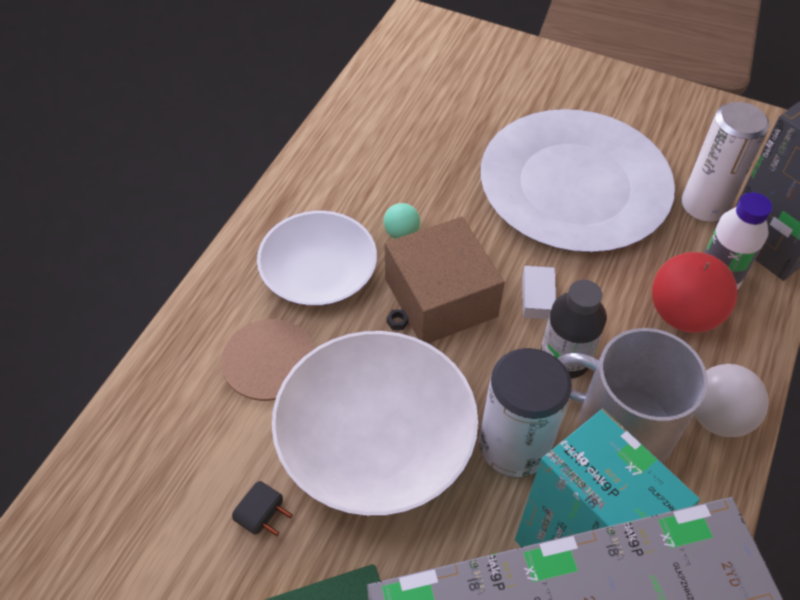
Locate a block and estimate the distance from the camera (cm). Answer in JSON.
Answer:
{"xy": [538, 291], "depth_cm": 88.8}

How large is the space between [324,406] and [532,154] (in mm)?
407

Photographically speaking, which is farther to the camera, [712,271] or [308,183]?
[308,183]

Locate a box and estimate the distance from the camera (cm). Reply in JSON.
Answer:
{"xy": [443, 279], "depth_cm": 84.2}

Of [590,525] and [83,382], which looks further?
[83,382]

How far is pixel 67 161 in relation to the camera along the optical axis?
2.250m

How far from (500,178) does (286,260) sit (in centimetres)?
26.1

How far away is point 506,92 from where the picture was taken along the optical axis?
3.570 feet

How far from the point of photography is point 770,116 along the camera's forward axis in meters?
1.068

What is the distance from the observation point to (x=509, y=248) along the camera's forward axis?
94.4 cm

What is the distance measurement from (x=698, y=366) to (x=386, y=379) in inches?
11.12

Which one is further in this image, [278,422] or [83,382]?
[83,382]

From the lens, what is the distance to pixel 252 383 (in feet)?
2.751

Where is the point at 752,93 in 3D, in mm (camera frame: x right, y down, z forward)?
(983, -576, 2428)

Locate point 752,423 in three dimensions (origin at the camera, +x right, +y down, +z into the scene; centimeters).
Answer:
(31.3, 11.0, 77.3)

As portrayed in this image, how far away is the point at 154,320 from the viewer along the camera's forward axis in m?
0.885

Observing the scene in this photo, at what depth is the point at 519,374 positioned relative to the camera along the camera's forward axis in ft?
2.332

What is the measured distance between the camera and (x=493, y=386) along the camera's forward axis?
707 mm

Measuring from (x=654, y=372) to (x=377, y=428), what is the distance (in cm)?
26.2
